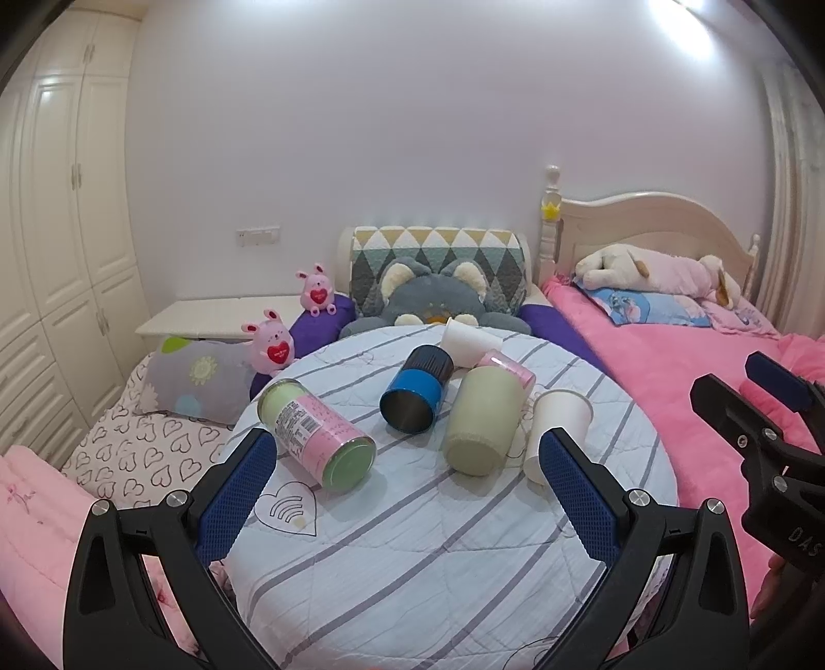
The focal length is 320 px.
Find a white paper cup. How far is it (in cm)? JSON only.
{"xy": [465, 342], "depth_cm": 44.5}
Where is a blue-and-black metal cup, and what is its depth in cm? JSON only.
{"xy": [411, 401], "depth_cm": 34.2}
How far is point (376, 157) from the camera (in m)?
1.13
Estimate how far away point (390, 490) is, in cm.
28.5
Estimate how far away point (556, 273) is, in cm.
127.3
